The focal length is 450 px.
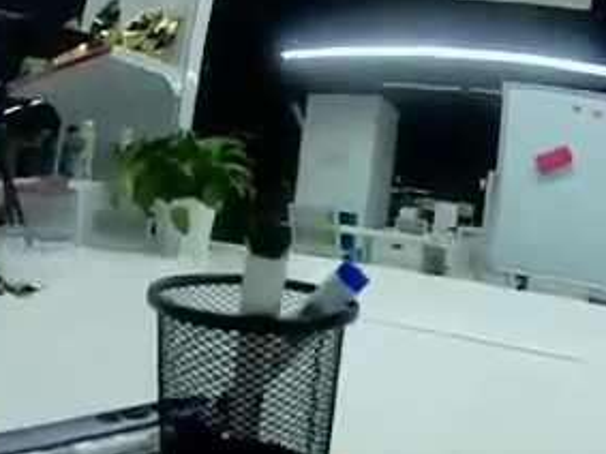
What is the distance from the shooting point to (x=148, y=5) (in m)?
1.446

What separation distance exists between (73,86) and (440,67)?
4528 mm

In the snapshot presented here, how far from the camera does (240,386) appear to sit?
0.490ft

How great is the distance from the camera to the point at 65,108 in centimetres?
156.9

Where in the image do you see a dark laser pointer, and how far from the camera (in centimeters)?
(69,425), 20.3 centimeters

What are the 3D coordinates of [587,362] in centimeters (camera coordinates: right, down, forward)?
(33.6, 15.0, 43.7)

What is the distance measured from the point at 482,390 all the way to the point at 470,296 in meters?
0.546

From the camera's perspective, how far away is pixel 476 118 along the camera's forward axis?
5.608 metres

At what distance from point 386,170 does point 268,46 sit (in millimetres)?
2450

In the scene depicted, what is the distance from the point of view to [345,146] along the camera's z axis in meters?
5.906

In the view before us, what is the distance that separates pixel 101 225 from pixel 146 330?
79.9 centimetres

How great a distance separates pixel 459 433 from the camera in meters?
0.264

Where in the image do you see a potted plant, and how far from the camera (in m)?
(187, 178), 1.000 m

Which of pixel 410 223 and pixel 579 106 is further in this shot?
pixel 410 223

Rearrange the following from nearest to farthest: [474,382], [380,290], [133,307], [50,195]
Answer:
[474,382] < [133,307] < [380,290] < [50,195]

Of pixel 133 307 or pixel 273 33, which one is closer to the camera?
pixel 133 307

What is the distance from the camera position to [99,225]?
1.125 meters

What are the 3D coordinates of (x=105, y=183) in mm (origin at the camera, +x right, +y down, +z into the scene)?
(-527, -132, 1129)

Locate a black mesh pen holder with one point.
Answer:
[253,392]

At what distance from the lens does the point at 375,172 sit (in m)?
5.852
